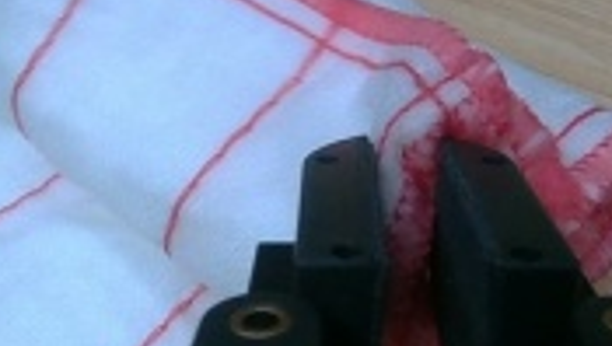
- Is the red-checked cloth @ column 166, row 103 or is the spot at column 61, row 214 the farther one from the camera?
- The spot at column 61, row 214
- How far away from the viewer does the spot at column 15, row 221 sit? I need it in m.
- Around 0.155 metres
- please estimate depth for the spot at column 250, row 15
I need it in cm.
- Around 12.6 centimetres
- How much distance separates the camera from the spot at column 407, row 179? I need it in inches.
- Around 3.9 inches
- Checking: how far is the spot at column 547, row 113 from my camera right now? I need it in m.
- Around 0.118 metres
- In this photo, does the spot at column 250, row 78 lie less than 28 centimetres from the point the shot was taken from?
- Yes
